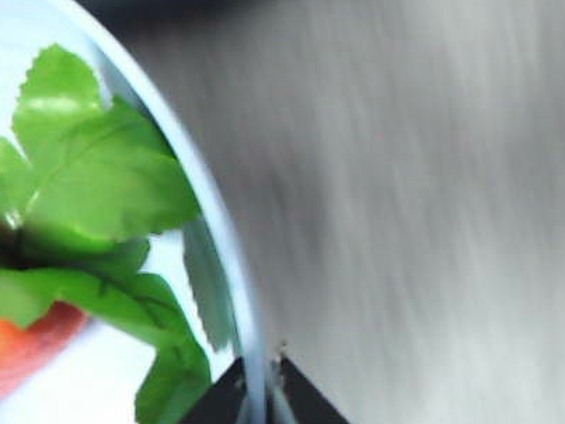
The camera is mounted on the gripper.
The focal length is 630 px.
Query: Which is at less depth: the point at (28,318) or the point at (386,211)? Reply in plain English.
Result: Looking at the point at (28,318) and the point at (386,211), what sits nearer the lens is the point at (28,318).
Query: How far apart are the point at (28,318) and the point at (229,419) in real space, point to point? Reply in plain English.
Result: A straight line from the point at (28,318) to the point at (229,419) would be 6.9 cm long.
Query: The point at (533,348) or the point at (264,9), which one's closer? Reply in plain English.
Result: In this photo, of the point at (264,9) and the point at (533,348), the one closer to the camera is the point at (533,348).
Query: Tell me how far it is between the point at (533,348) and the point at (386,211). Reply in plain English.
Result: The point at (533,348) and the point at (386,211) are 5.4 cm apart.
